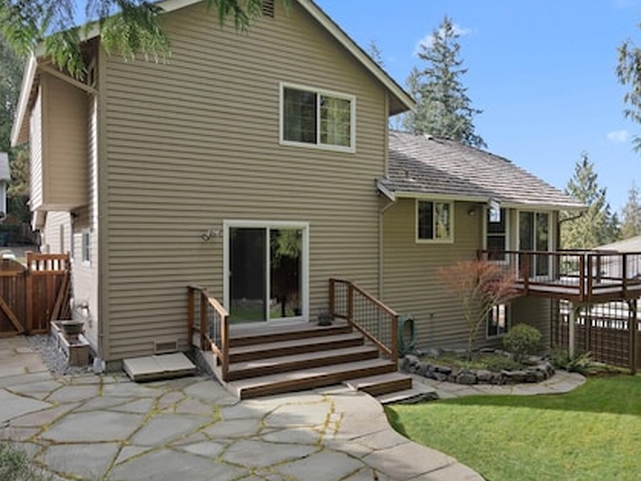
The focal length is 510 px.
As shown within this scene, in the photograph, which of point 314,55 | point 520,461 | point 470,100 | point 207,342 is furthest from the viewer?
point 470,100

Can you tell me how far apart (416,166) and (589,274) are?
4882 millimetres

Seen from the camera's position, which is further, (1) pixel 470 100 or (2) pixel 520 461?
(1) pixel 470 100

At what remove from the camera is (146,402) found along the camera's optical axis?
7067 millimetres

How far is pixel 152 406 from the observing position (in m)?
6.88

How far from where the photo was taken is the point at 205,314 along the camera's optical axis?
8.72 m

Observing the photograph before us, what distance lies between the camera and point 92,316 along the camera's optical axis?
9.15 m

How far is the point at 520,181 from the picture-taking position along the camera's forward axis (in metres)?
14.4

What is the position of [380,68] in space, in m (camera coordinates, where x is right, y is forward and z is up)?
(1.32, 10.97, 3.75)

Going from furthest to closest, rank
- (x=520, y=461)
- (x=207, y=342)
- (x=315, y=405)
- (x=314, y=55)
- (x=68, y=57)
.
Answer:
(x=314, y=55) → (x=207, y=342) → (x=315, y=405) → (x=520, y=461) → (x=68, y=57)

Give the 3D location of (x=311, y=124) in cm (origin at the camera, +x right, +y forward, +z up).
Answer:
(-17, 1058, 240)

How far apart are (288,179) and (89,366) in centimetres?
483

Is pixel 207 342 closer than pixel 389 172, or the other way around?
pixel 207 342

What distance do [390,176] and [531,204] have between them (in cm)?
422

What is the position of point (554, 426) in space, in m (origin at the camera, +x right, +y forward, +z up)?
(3.29, 6.88, -2.61)

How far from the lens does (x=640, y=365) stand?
14.8m

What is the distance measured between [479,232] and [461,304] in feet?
6.53

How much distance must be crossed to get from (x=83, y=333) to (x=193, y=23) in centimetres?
604

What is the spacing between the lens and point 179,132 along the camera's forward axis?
9.09 meters

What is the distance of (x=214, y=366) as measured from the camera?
8173 millimetres

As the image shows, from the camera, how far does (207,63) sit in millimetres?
9378

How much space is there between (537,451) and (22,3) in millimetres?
6788
